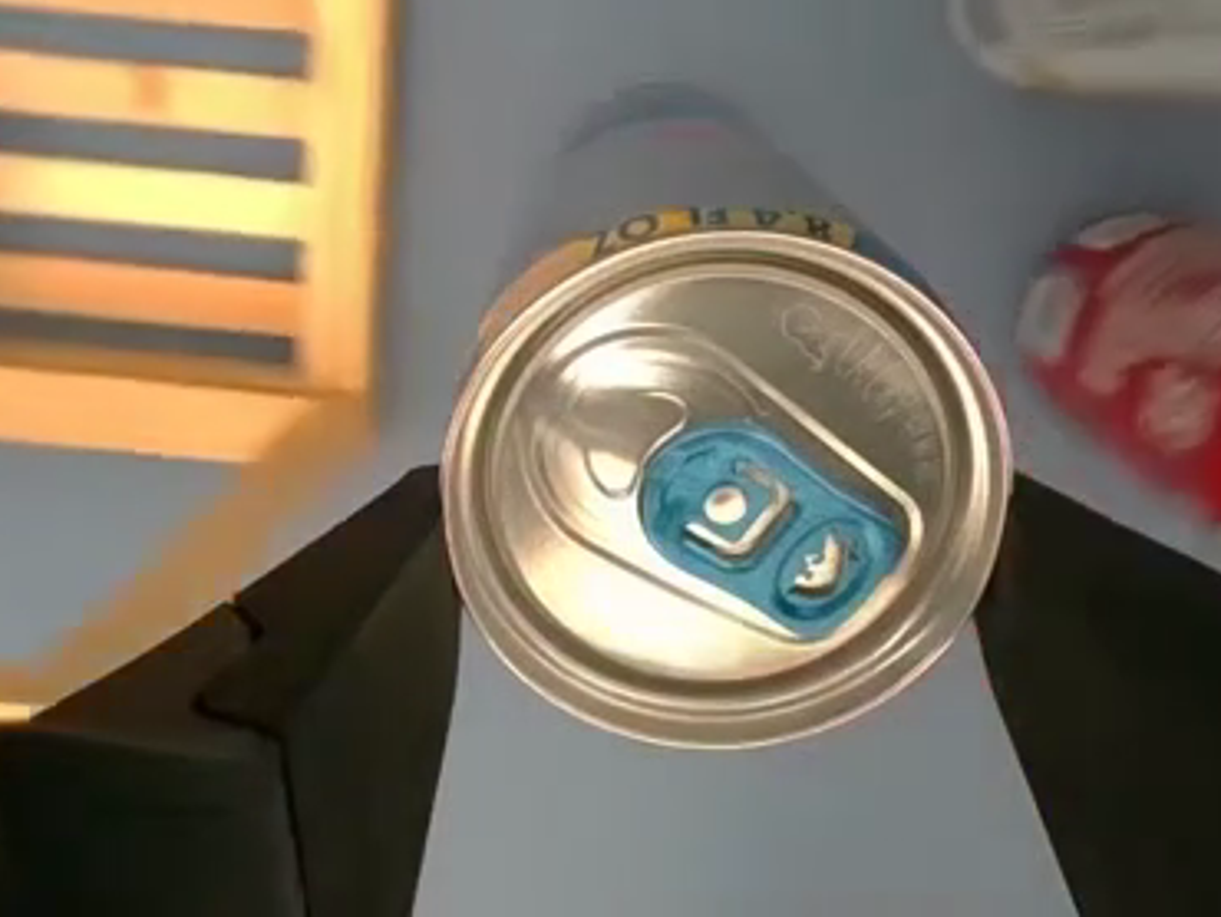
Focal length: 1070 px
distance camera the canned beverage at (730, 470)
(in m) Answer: Roughly 0.099 meters from the viewpoint.
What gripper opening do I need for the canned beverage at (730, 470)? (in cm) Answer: I'd say 5.4 centimeters.
